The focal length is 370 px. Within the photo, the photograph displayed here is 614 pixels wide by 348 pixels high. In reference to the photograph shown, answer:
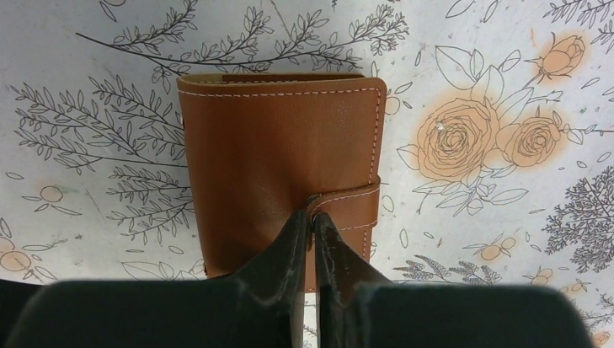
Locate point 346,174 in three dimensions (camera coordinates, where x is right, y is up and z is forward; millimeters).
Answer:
(16, 0, 150)

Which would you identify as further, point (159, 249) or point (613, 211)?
point (613, 211)

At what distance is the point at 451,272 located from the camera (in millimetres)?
206

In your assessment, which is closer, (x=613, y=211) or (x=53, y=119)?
(x=53, y=119)

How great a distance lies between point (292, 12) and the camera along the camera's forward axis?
13.5 centimetres

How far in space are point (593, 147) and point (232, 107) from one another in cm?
17.8

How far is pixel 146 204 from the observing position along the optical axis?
0.162 m

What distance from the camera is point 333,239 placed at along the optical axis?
11.1 cm

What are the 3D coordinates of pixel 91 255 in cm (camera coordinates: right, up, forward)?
(-10.1, -3.8, 17.0)

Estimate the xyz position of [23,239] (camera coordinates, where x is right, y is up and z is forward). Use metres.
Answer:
(-0.126, -0.029, 0.162)

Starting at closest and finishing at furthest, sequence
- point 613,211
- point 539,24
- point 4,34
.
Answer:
1. point 4,34
2. point 539,24
3. point 613,211

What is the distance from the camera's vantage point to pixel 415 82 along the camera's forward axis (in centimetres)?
15.3

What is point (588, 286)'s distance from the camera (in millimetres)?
228

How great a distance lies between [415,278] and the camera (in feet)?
0.666

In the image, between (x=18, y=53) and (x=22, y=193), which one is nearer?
(x=18, y=53)

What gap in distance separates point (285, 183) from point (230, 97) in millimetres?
40

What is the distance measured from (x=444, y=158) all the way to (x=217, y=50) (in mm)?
111

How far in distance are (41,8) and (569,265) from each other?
28.9 centimetres

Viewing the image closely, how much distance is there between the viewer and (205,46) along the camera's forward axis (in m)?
0.136

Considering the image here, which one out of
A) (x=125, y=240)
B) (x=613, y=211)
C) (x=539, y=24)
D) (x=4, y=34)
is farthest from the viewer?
(x=613, y=211)

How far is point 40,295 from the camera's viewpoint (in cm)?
3.4

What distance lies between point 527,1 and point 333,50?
81mm
